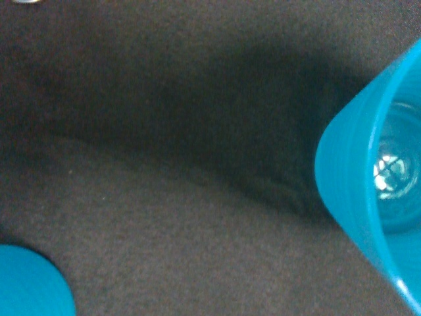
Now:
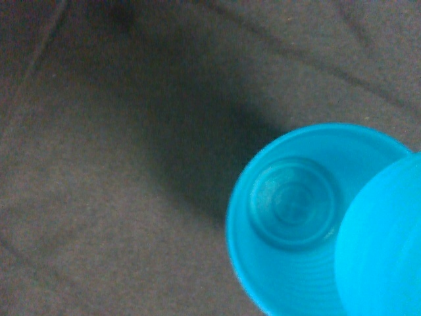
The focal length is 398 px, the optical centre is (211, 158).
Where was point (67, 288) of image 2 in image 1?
out of view
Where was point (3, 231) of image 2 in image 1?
out of view
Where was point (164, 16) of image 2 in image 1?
out of view
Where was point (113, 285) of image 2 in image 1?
out of view
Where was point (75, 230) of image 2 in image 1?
out of view
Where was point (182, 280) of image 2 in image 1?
out of view
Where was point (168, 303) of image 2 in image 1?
out of view
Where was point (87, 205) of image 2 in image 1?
out of view
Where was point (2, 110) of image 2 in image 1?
out of view
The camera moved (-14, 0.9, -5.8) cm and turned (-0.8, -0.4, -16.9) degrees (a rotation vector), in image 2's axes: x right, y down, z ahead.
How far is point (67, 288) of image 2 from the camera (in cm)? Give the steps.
In image 1: out of view, so can't triangulate
Estimated depth ≈ 22.9 cm
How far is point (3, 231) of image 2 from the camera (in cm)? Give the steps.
In image 1: out of view, so can't triangulate
Estimated depth ≈ 22.9 cm
